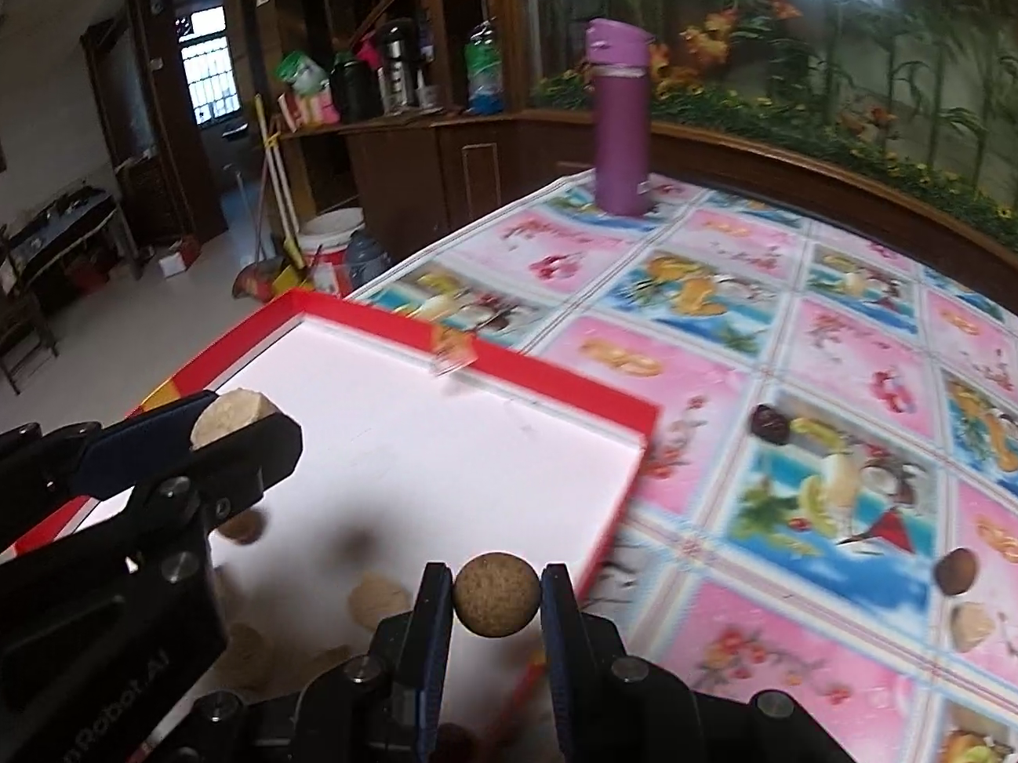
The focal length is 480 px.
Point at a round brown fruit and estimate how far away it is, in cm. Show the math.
Position in the image: (498, 595)
Edge pixels: (497, 552), (497, 638)
Span in the image = 638 - 552 = 86 px
Real span ≈ 2.1 cm
Distance from the camera = focal length * real span / span in the image = 480 * 2.1 / 86 = 11.7 cm
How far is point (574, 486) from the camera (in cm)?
22.4
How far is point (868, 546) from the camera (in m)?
0.186
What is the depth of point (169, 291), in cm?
229.6
